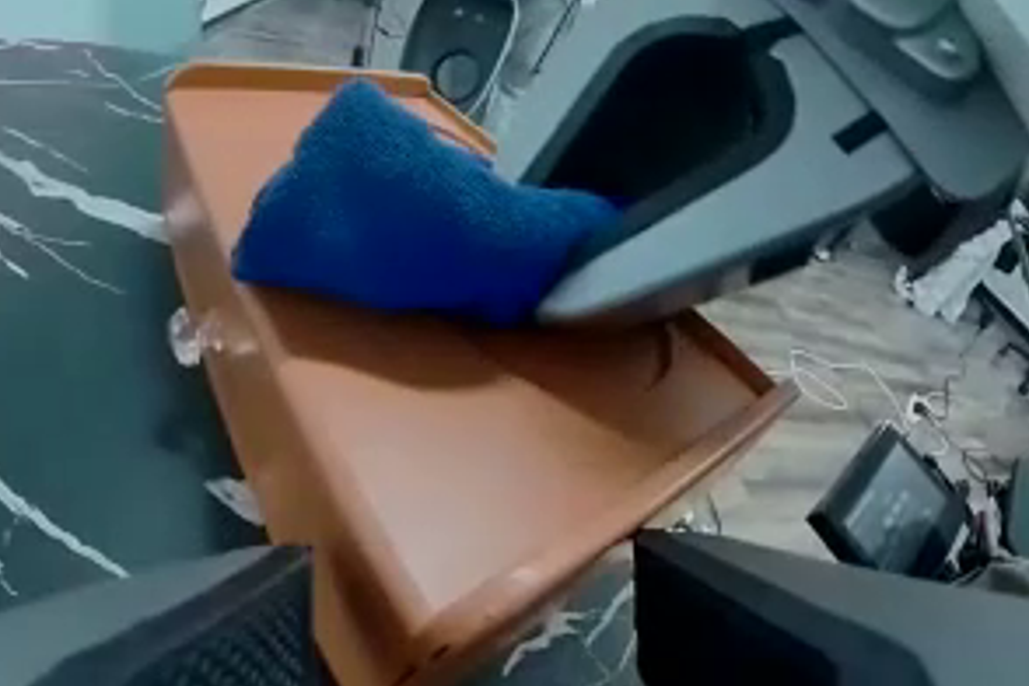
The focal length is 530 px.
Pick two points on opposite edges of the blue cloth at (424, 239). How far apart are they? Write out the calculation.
Real size ≈ 6.8 cm
Edge pixels: (283, 169), (539, 297)
Apparent size = √((539 - 283)² + (297 - 169)²) = 286 px
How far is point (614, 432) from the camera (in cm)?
12.6
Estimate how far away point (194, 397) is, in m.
0.18
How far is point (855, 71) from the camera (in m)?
0.11
